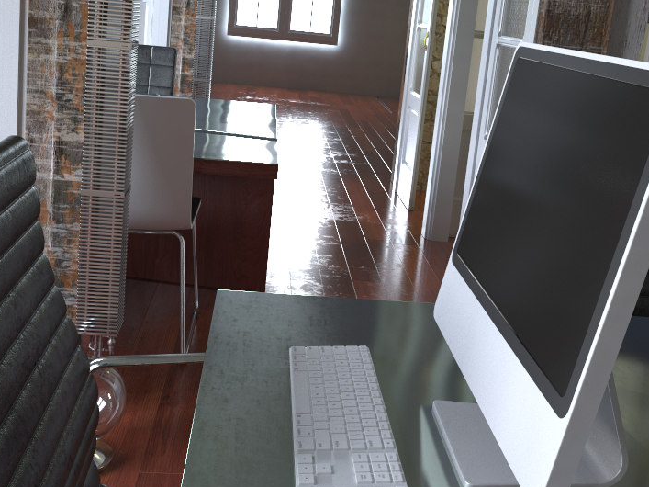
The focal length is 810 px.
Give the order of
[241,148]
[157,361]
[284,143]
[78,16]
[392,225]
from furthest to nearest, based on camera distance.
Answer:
1. [284,143]
2. [392,225]
3. [241,148]
4. [78,16]
5. [157,361]

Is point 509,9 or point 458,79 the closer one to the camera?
point 509,9

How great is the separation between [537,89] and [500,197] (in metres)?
0.14

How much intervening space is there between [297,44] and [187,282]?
854cm

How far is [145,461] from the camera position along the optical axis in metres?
2.26

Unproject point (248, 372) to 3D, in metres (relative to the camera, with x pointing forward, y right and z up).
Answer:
(1.15, -0.10, -0.18)

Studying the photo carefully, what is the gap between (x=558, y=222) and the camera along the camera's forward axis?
2.78 ft

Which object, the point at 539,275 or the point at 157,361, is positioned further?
the point at 157,361

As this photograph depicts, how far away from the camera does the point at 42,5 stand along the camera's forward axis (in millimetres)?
2041

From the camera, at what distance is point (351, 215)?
497 cm

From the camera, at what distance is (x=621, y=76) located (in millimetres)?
775

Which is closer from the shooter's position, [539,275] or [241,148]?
[539,275]

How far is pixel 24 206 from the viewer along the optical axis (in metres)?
1.08

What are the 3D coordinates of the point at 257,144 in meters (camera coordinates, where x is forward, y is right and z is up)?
(3.28, -0.27, 0.40)

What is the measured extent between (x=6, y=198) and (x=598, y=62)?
2.34 ft

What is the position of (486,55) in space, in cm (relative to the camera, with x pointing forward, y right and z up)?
(353, 72, 83)

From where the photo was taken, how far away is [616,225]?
2.38ft

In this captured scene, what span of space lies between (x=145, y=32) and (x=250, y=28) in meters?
6.45

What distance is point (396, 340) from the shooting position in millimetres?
1304

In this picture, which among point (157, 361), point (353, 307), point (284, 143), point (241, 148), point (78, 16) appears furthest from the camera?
point (284, 143)

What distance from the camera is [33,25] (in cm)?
205

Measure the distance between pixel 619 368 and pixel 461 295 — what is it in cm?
34

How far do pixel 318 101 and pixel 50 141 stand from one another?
8509 mm
